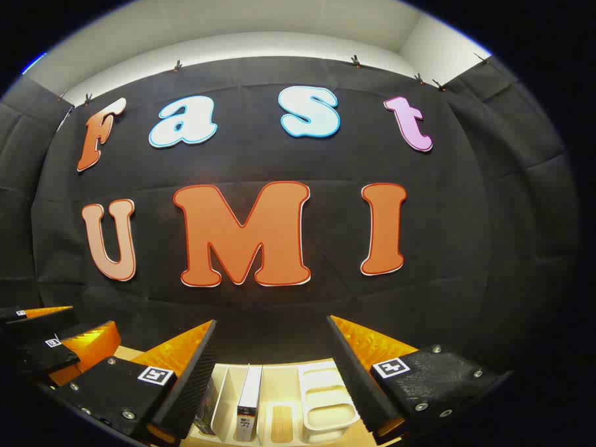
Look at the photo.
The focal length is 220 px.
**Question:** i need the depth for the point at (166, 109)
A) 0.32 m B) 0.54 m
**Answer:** B)

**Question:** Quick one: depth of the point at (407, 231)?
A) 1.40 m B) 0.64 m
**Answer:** B)

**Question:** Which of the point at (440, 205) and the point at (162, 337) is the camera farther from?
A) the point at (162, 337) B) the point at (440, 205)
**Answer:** B)

